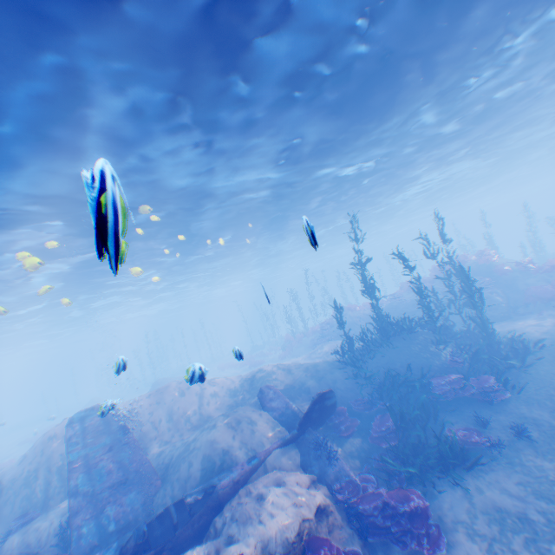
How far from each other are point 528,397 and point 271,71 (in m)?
14.2

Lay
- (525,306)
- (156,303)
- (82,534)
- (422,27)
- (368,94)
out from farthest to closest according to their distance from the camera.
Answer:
(156,303)
(525,306)
(368,94)
(422,27)
(82,534)

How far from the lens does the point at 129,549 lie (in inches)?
272

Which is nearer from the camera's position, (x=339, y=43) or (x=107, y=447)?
(x=339, y=43)

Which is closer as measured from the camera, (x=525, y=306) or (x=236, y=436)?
(x=236, y=436)

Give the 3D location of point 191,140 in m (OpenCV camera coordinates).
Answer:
(-3.41, -5.40, 10.97)

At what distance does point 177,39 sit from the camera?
23.2 ft

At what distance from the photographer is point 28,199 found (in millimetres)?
11188

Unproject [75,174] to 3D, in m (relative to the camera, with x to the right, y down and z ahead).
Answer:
(-7.78, -3.97, 10.71)

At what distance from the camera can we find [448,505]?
7.63 metres

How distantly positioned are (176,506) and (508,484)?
935 centimetres

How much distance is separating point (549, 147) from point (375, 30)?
121 ft

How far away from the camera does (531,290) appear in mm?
18062

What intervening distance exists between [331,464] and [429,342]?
7688mm

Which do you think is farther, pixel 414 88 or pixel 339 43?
pixel 414 88

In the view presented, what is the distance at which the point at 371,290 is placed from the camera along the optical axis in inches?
573

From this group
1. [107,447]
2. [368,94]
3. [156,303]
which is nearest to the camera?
[107,447]

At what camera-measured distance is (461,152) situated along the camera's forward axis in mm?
23141

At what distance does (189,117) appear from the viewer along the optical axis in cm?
976

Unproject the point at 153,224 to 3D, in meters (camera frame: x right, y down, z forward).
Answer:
(-7.75, -3.32, 17.28)

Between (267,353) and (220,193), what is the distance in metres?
24.8

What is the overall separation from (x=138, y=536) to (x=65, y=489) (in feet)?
23.8

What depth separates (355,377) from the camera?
12.8 meters
